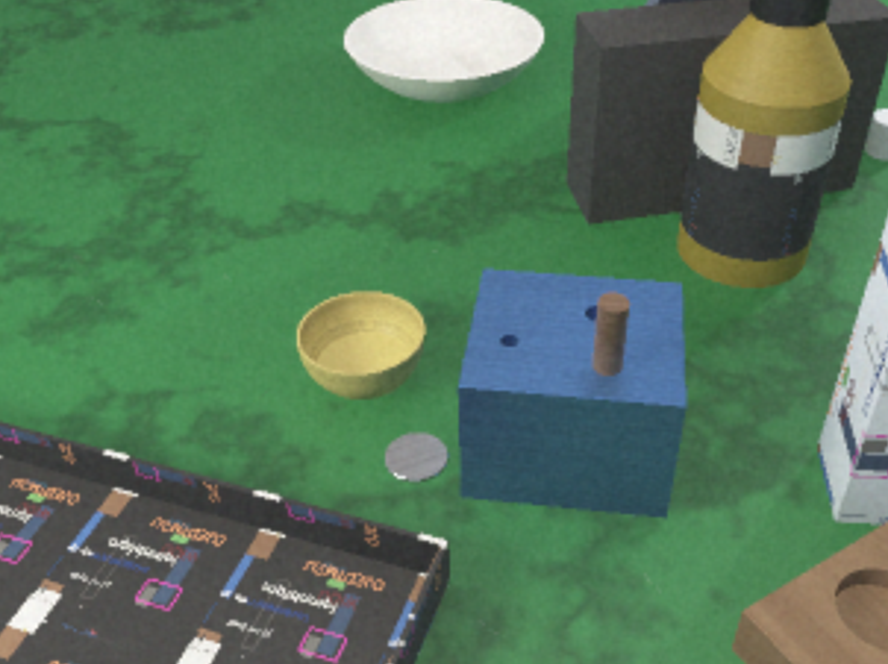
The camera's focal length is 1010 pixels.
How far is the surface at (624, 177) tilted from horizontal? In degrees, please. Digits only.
90
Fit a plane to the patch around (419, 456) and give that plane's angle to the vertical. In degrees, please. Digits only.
90
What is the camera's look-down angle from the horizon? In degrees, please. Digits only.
40
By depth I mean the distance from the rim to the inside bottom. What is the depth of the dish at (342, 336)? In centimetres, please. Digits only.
1.7
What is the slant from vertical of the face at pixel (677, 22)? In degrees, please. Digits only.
90
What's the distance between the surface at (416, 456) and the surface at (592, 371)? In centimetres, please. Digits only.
8.1
